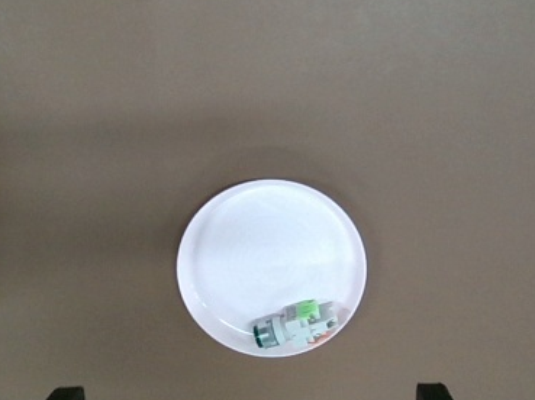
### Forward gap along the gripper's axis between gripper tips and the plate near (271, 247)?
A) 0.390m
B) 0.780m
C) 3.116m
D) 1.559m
A)

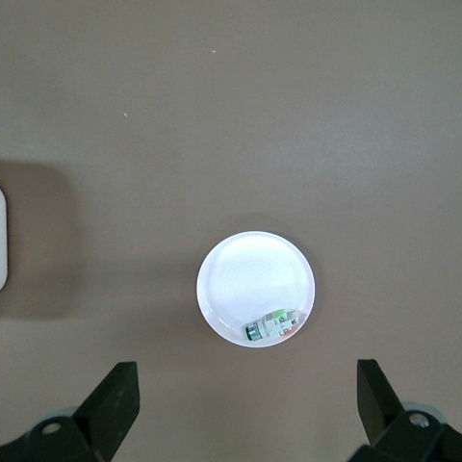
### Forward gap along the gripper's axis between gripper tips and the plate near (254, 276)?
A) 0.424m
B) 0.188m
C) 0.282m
A)

